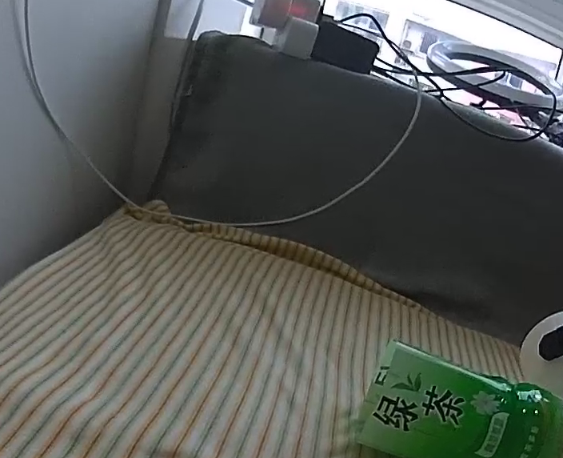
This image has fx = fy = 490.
[request] Tell me the distance from the viewpoint to the surface at <414, 107>. (in centimeters) A rough figure will do. Spell it out.
[reply] Forty-six centimetres
[request] Tell me the distance from the viewpoint to the surface at <469, 274>. (in centimeters) A rough figure will do. Spell it out.
[reply] Forty-eight centimetres
[request] Tell me the distance from the viewpoint to the surface at <445, 126>. (in centimeters) A rough figure will do. Spell it out.
[reply] Forty-six centimetres
[request] Tell me the distance from the viewpoint to the surface at <379, 138>. (in centimeters) A rough figure will do. Spell it out.
[reply] Forty-seven centimetres
[request] Tell me the distance from the viewpoint to the surface at <392, 403>. (in centimeters) A rough figure will do. Spell it out.
[reply] Twenty-two centimetres
[request] Tell me the distance from the viewpoint to the surface at <75, 80>. (in centimeters) A rough figure will do. Spell it out.
[reply] Thirty-nine centimetres
[request] what depth is the surface at <231, 82> at
(in centimeters) A rough figure will do. Spell it out.
[reply] Forty-nine centimetres
